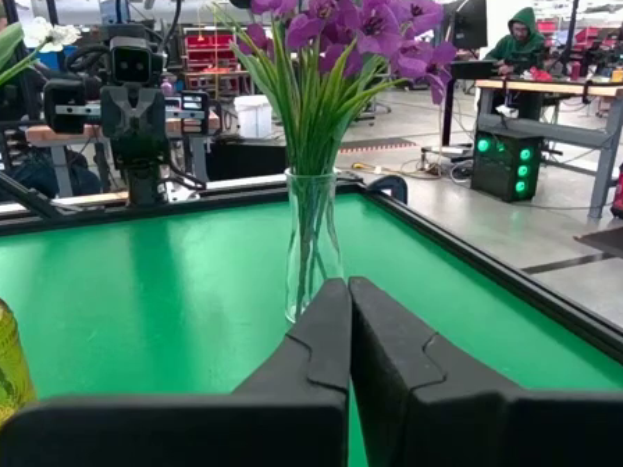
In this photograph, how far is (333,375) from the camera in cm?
6.3

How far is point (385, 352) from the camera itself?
70 millimetres

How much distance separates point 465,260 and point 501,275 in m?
0.060

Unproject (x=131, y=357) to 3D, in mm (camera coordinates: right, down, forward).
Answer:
(-153, 105, 376)

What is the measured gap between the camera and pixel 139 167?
69.9 cm

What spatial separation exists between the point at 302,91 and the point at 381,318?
287 mm

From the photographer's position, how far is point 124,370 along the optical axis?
0.360 metres

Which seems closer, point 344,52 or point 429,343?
point 429,343

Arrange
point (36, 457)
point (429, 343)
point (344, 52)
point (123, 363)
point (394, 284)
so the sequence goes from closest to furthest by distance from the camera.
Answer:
point (36, 457)
point (429, 343)
point (344, 52)
point (123, 363)
point (394, 284)

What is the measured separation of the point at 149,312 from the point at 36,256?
246 mm

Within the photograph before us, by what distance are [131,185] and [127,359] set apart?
1.323ft

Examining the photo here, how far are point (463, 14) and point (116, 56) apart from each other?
3.744 metres

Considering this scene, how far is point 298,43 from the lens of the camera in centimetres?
31.2

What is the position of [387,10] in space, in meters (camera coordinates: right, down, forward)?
(0.050, -0.147, 0.296)

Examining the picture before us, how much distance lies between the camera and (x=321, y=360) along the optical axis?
6.7cm

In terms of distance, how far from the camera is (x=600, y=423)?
0.035 m

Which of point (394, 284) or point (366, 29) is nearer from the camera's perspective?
point (366, 29)

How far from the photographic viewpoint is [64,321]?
42.8 cm

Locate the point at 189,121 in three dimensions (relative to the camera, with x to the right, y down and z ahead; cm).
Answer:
(-16.6, -15.2, 60.4)

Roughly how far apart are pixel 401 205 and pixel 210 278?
34.9 centimetres

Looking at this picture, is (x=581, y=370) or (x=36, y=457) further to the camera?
(x=581, y=370)

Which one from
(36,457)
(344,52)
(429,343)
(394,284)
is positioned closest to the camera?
(36,457)

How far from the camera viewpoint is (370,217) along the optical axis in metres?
0.704
